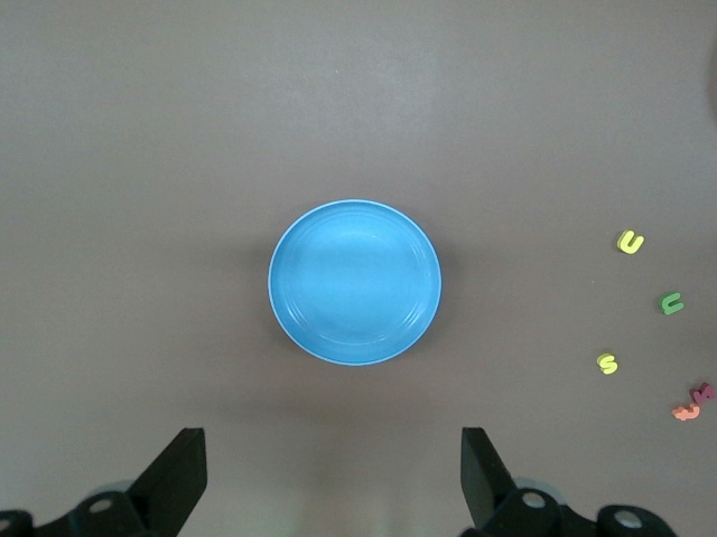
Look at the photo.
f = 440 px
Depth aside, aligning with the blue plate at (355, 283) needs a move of 0.2 cm to the right and 1.9 cm up.
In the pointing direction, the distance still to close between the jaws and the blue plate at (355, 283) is 35.3 cm.
